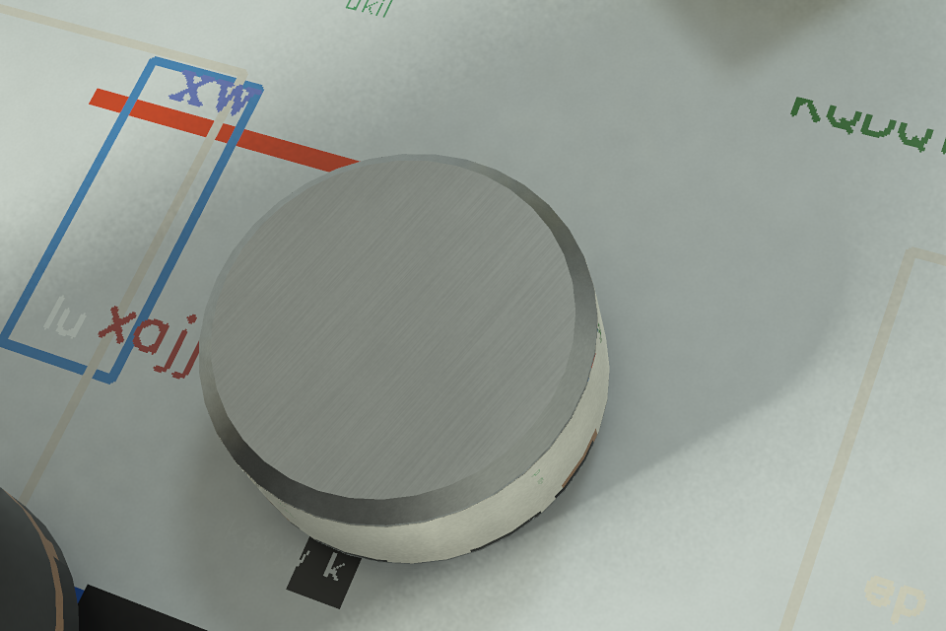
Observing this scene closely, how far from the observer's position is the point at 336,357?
1.104 feet

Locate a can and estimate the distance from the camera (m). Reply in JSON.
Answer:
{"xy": [407, 358], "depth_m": 0.334}

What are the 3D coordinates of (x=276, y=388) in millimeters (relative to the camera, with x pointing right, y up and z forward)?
(-40, -15, 336)

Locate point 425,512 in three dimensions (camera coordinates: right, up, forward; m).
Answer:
(-0.009, -0.039, 0.322)

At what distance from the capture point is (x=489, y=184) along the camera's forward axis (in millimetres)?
348

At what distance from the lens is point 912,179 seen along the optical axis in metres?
0.371

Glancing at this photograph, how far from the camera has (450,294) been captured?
0.338 meters

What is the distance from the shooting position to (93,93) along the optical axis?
0.420 m

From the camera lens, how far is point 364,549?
342 millimetres

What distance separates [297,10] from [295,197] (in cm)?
8.4

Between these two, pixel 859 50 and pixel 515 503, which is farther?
pixel 859 50

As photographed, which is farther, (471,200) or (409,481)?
(471,200)

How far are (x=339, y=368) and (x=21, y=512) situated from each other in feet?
0.251

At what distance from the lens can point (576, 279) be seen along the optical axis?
0.336 metres

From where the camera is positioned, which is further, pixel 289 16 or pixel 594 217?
pixel 289 16

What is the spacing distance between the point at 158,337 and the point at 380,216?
0.233 ft

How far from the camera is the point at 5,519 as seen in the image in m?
0.330

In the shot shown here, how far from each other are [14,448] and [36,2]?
12.7 cm
